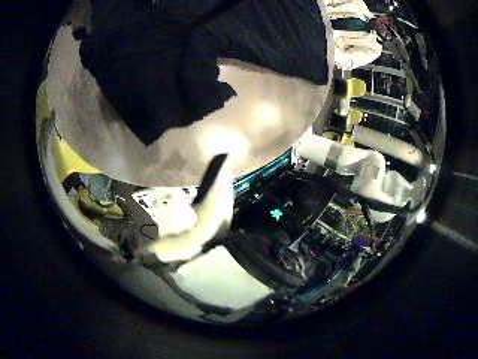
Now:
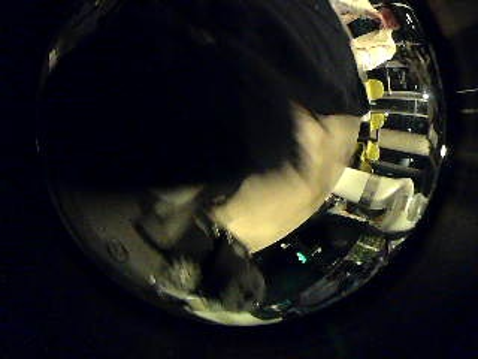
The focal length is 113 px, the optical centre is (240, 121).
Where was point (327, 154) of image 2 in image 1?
[286, 97]
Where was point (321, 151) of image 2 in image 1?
[281, 92]
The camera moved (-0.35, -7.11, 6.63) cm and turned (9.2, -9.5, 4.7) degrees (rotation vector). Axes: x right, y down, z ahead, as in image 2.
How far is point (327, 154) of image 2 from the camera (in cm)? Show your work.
Match in image 1: (286, 97)
Lens distortion: too large to triangulate
Depth by eye: about 13.5 cm
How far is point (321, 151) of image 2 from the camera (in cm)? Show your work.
Match in image 1: (281, 92)
Lens distortion: too large to triangulate
Depth by eye: about 12.8 cm
